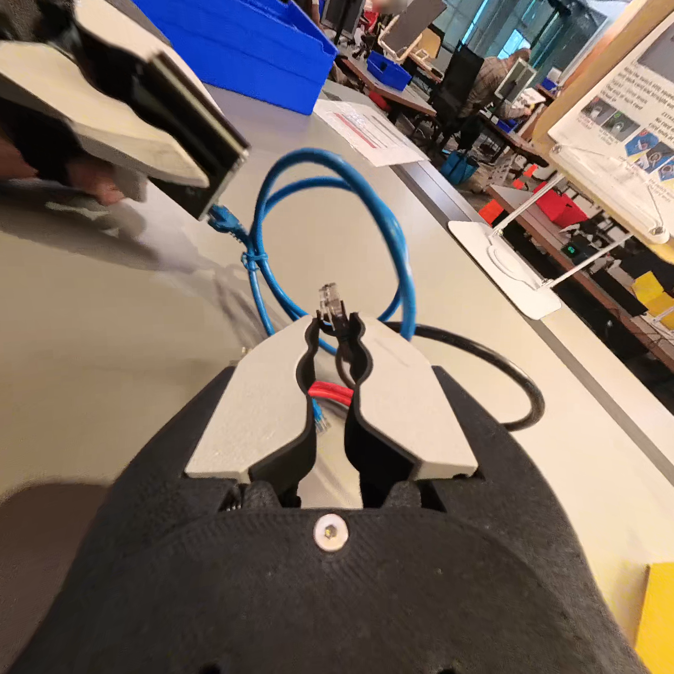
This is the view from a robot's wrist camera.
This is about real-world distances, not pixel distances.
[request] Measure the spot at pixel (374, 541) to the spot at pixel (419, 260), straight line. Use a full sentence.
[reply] The actual distance between the spot at pixel (374, 541) and the spot at pixel (419, 260) is close to 15.6 inches.
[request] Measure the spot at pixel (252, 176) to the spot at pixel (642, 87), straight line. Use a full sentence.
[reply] The actual distance between the spot at pixel (252, 176) and the spot at pixel (642, 87) is close to 21.8 inches.
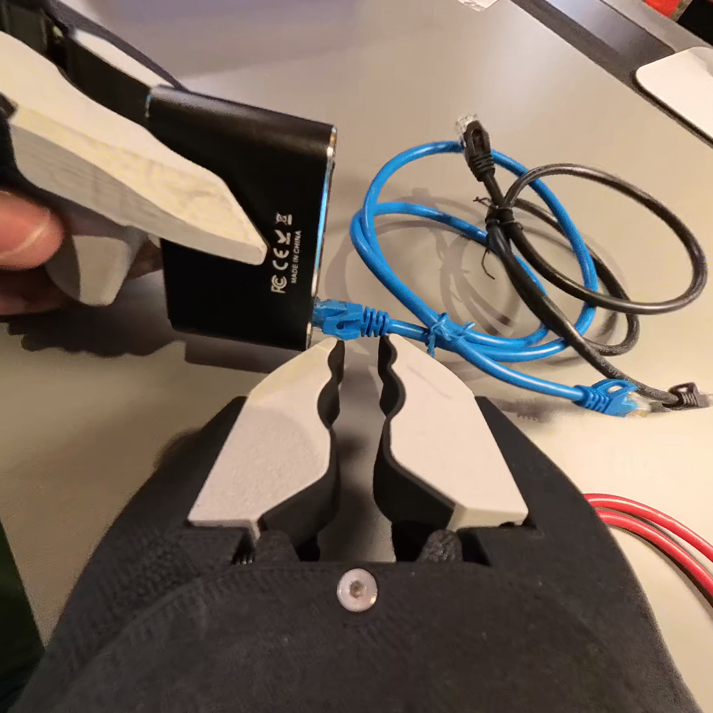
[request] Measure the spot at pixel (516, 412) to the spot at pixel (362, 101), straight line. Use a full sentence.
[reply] The actual distance between the spot at pixel (516, 412) and the spot at pixel (362, 101) is close to 10.6 inches.
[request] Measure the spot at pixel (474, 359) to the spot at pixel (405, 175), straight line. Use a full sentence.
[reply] The actual distance between the spot at pixel (474, 359) and the spot at pixel (405, 175) is close to 6.8 inches.
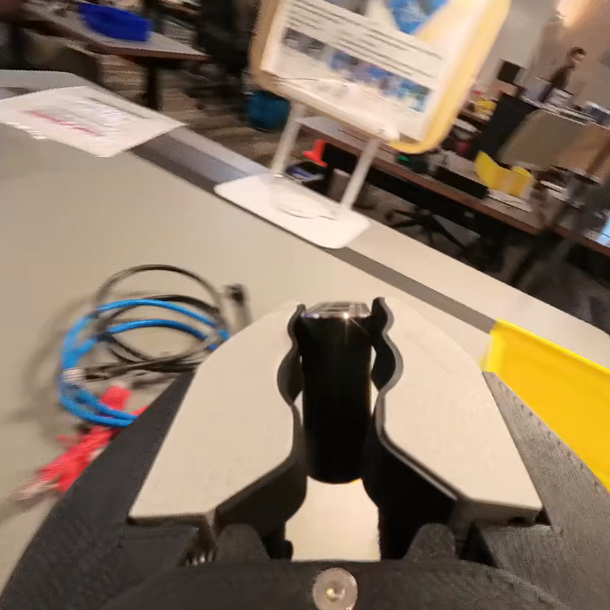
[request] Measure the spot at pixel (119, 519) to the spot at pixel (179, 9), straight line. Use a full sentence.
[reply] The actual distance between the spot at pixel (119, 519) and the spot at pixel (179, 9) is close to 217.9 inches.
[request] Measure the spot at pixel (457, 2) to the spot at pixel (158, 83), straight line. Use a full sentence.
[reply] The actual distance between the spot at pixel (457, 2) and the spot at pixel (158, 83) is close to 100.5 inches.
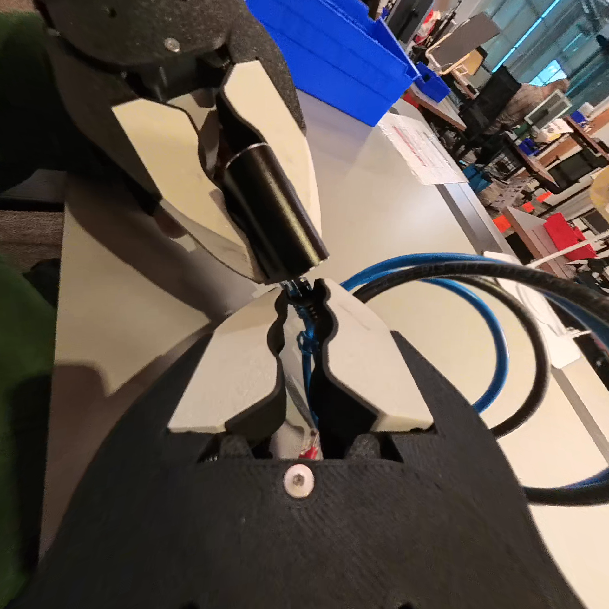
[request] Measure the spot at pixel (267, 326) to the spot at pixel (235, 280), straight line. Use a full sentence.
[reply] The actual distance between the spot at pixel (267, 326) and the spot at pixel (235, 280) is close to 4.6 inches.
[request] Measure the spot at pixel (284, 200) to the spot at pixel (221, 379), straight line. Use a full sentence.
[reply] The actual distance between the spot at pixel (284, 200) and the spot at pixel (221, 379) is close to 2.9 inches.
